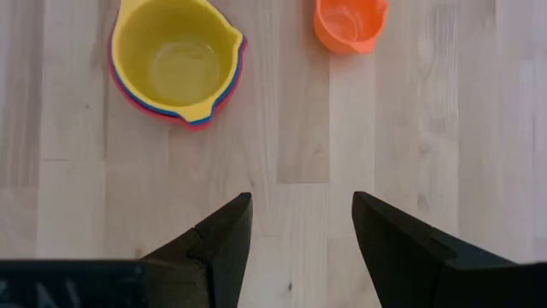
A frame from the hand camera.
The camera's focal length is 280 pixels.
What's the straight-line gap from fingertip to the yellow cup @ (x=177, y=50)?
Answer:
17.7 cm
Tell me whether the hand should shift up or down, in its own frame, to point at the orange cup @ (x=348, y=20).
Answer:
up
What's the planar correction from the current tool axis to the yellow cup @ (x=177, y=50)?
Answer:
left 8.9 cm and up 5.7 cm
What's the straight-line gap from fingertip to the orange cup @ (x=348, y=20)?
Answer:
21.2 cm
